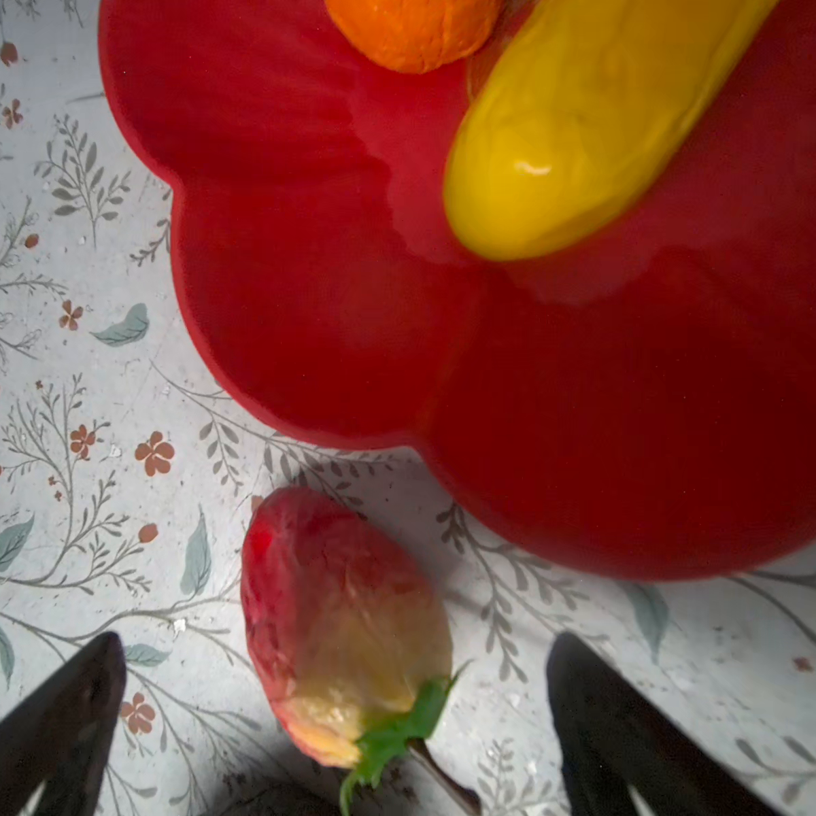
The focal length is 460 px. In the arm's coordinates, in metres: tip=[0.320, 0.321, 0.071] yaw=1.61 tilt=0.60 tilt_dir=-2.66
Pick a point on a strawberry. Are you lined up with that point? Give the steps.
Strawberry: pixel (349, 638)
Going straight down, the gripper lands at: (358, 642)
Offset right in the picture ≈ -0.002 m
Offset up in the picture ≈ 0.000 m
Picture right, in the arm's axes = (cos(yaw), sin(yaw)) = (cos(1.61), sin(1.61)) = (-0.039, 0.999)
Picture up, in the arm's axes = (-sin(yaw), cos(yaw)) = (-0.999, -0.039)
Move = offset right * picture right + offset up * picture up = -0.002 * (-0.039, 0.999) + 0.000 * (-0.999, -0.039) = (0.000, -0.002) m
Target = tip + move = (0.320, 0.321) + (0.000, -0.002) = (0.320, 0.319) m
Distance to move = sqrt(0.000^2 + (-0.002)^2) = 0.002 m
Lined up (within 0.02 m)? 0.002 < 0.02, so yes
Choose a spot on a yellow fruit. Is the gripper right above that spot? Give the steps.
Yellow fruit: pixel (608, 77)
Going straight down, the gripper lands at: (358, 642)
Offset right in the picture ≈ 0.051 m
Offset up in the picture ≈ 0.107 m
Picture right, in the arm's axes = (cos(yaw), sin(yaw)) = (cos(1.61), sin(1.61)) = (-0.039, 0.999)
Picture up, in the arm's axes = (-sin(yaw), cos(yaw)) = (-0.999, -0.039)
Move = offset right * picture right + offset up * picture up = 0.051 * (-0.039, 0.999) + 0.107 * (-0.999, -0.039) = (-0.109, 0.047) m
Target = tip + move = (0.320, 0.321) + (-0.109, 0.047) = (0.211, 0.368) m
Distance to move = sqrt((-0.109)^2 + 0.047^2) = 0.119 m
Lined up (within 0.02 m)? 0.119 >= 0.02, so no
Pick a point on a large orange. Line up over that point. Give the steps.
Large orange: pixel (413, 35)
Going straight down, the gripper lands at: (358, 642)
Offset right in the picture ≈ 0.011 m
Offset up in the picture ≈ 0.145 m
Picture right, in the arm's axes = (cos(yaw), sin(yaw)) = (cos(1.61), sin(1.61)) = (-0.039, 0.999)
Picture up, in the arm's axes = (-sin(yaw), cos(yaw)) = (-0.999, -0.039)
Move = offset right * picture right + offset up * picture up = 0.011 * (-0.039, 0.999) + 0.145 * (-0.999, -0.039) = (-0.145, 0.005) m
Target = tip + move = (0.320, 0.321) + (-0.145, 0.005) = (0.175, 0.326) m
Distance to move = sqrt((-0.145)^2 + 0.005^2) = 0.145 m
Lined up before moving (within 0.02 m)? 0.145 >= 0.02, so no
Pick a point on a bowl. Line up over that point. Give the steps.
Bowl: pixel (662, 395)
Going straight down, the gripper lands at: (358, 642)
Offset right in the picture ≈ 0.069 m
Offset up in the picture ≈ 0.053 m
Picture right, in the arm's axes = (cos(yaw), sin(yaw)) = (cos(1.61), sin(1.61)) = (-0.039, 0.999)
Picture up, in the arm's axes = (-sin(yaw), cos(yaw)) = (-0.999, -0.039)
Move = offset right * picture right + offset up * picture up = 0.069 * (-0.039, 0.999) + 0.053 * (-0.999, -0.039) = (-0.056, 0.067) m
Target = tip + move = (0.320, 0.321) + (-0.056, 0.067) = (0.264, 0.388) m
Distance to move = sqrt((-0.056)^2 + 0.067^2) = 0.087 m
Lined up before moving (within 0.02 m)? 0.087 >= 0.02, so no
